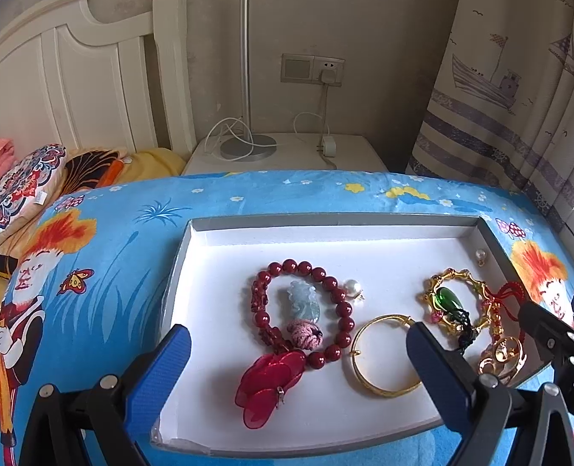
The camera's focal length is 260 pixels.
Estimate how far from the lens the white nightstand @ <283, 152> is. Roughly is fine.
661 millimetres
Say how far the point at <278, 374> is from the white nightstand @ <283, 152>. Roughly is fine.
611 millimetres
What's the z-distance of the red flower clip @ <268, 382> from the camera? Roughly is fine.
114 millimetres
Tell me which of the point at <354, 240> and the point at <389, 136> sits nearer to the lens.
The point at <354, 240>
